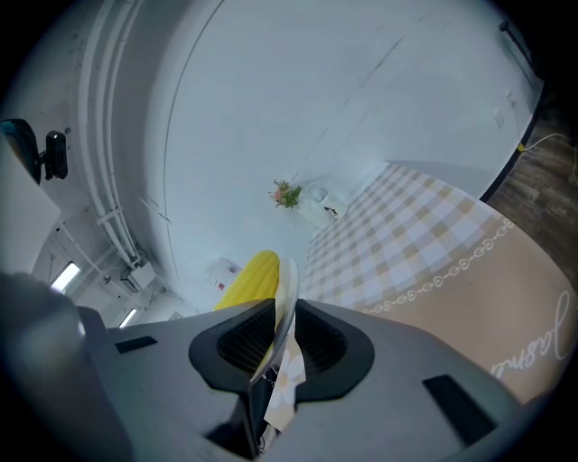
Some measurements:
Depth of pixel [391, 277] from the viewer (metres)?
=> 0.22 metres.
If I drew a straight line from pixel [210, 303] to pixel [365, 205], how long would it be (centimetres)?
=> 381 centimetres.
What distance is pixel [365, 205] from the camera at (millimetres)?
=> 487 millimetres.
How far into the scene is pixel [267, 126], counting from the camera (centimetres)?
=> 58 centimetres.
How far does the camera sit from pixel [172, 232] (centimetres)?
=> 144 centimetres.
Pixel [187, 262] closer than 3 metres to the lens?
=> Yes.
